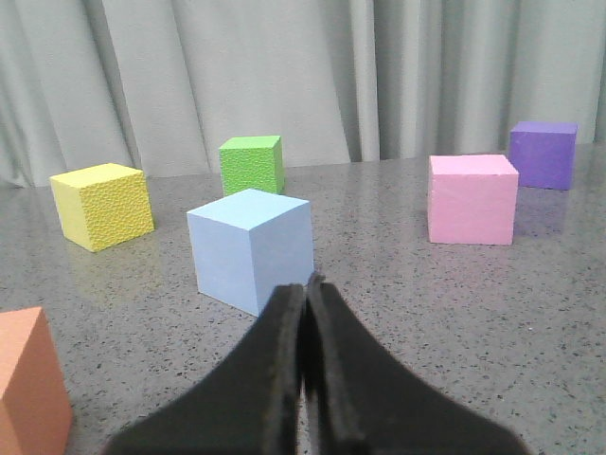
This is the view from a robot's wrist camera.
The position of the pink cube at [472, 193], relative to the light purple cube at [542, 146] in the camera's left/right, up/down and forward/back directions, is 0.115 m to the left, 0.052 m down and 0.121 m back.
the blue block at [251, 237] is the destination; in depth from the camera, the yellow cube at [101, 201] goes closer
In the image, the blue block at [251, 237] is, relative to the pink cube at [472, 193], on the left.
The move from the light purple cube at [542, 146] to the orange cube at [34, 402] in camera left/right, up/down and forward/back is 0.350 m to the left, 0.137 m down and 0.304 m back.
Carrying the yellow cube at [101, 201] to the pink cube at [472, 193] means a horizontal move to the right in the frame.
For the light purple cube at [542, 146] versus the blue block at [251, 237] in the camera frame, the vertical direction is up.
